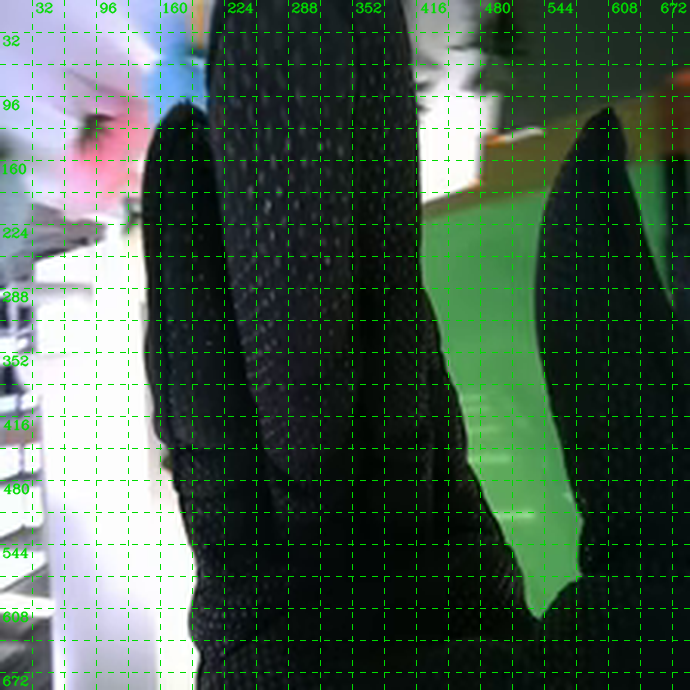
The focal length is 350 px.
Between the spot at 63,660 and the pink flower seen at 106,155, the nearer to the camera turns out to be the pink flower seen at 106,155.
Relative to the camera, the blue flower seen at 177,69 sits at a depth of 0.14m.
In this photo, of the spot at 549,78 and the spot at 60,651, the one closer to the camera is the spot at 549,78.
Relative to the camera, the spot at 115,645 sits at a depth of 2.75m.
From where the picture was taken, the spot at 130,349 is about 2.76m away.
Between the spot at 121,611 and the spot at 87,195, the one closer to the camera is the spot at 87,195.
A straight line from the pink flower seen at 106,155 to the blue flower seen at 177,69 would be 0.05m long.
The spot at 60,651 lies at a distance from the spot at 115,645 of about 0.53m.
